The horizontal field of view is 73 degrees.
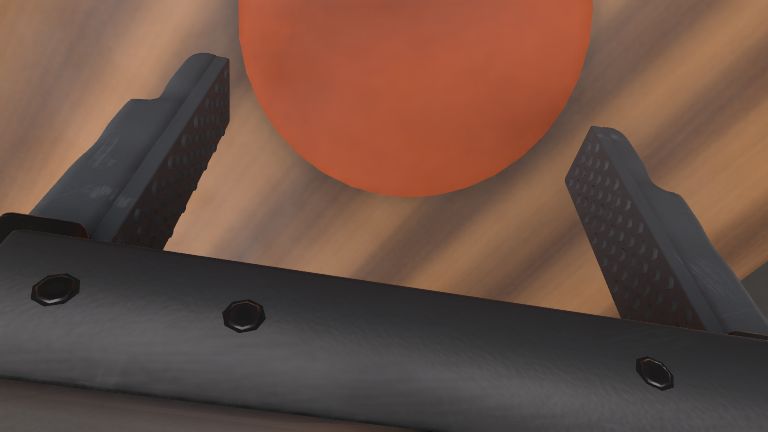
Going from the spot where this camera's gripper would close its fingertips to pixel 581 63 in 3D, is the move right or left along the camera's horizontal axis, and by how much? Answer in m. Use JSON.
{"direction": "right", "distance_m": 0.056}

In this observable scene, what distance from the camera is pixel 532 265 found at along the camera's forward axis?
0.21 m

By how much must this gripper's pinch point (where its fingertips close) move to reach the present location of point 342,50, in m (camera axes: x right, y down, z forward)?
(-0.020, -0.025, 0.014)

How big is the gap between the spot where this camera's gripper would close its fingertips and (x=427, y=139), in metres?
0.03

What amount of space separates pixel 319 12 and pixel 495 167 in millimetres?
78

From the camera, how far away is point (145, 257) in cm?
6.4

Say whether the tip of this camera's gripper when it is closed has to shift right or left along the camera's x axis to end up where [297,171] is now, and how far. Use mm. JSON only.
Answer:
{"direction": "left", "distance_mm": 39}

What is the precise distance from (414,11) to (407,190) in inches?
2.37

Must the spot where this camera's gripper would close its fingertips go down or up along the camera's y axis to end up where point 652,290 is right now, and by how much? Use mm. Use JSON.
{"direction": "down", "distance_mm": 42}

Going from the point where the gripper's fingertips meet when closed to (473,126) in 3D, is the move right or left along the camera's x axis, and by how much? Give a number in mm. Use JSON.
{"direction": "right", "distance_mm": 23}

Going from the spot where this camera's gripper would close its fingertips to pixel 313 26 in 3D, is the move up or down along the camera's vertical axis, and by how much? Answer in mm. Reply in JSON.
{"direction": "up", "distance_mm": 31}

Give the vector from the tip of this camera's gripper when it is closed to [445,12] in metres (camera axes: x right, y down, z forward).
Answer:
(0.012, -0.035, 0.009)

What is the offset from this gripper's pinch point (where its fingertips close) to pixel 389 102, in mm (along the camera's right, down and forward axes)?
(-5, -11, 22)

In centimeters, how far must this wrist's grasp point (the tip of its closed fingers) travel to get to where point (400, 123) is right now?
2.5

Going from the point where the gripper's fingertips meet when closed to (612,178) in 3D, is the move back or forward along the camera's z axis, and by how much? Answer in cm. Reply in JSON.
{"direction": "back", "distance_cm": 1.8}

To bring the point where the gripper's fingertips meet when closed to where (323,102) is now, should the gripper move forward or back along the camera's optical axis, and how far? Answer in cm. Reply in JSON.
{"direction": "forward", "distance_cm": 2.1}

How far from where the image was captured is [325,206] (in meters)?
0.20

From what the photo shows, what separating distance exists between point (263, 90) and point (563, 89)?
0.320ft

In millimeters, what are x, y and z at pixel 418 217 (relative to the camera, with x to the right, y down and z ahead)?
(13, 1, 204)

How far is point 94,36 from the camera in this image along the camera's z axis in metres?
0.17
